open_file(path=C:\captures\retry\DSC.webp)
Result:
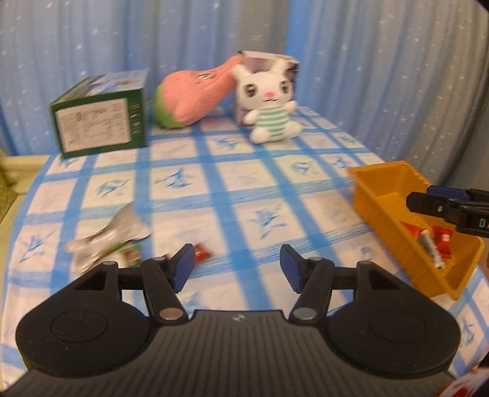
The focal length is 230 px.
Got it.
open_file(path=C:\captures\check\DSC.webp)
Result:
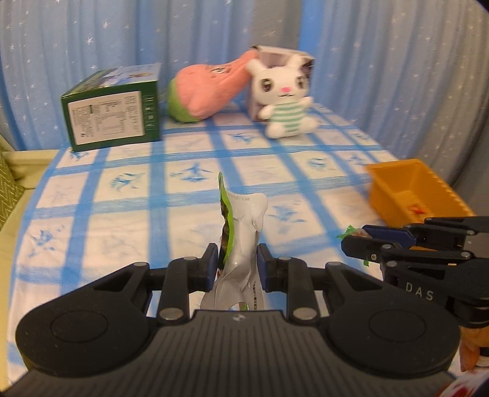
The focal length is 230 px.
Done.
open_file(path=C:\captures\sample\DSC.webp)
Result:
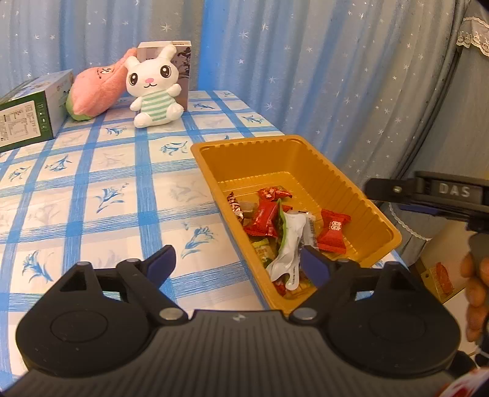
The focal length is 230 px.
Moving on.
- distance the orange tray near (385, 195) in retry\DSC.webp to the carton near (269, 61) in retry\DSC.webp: 387 mm
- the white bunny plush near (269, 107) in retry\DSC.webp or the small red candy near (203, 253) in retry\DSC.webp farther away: the white bunny plush
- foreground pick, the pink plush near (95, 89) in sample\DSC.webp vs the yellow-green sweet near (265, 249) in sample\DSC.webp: the yellow-green sweet
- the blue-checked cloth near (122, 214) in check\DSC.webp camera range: 285 mm
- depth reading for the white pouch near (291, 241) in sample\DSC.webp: 260 mm
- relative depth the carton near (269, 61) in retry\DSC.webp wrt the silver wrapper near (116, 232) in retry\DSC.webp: 204 mm
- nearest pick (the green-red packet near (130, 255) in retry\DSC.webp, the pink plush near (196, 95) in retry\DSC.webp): the green-red packet
